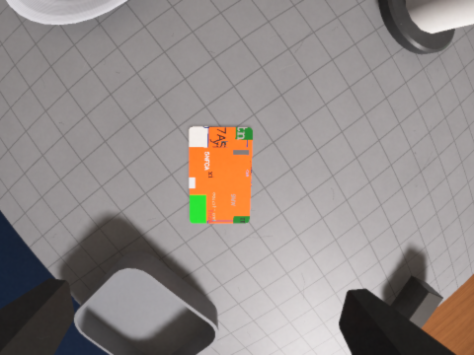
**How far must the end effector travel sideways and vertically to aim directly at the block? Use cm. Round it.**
23 cm right, 12 cm down

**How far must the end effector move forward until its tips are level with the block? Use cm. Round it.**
15 cm

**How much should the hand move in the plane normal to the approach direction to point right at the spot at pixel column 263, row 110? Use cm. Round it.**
4 cm right, 7 cm up

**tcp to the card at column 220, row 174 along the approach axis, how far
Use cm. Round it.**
18 cm

